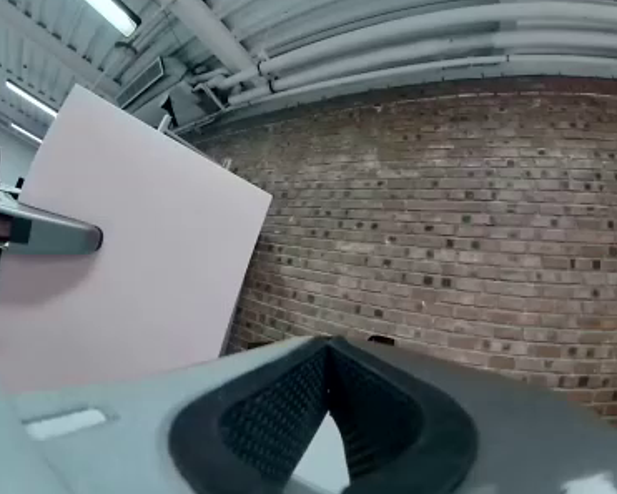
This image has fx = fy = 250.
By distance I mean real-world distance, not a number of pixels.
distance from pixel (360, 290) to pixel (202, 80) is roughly 221.2 centimeters
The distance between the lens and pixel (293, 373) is 8.6 centimeters.
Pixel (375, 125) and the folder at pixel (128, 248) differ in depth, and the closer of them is the folder at pixel (128, 248).
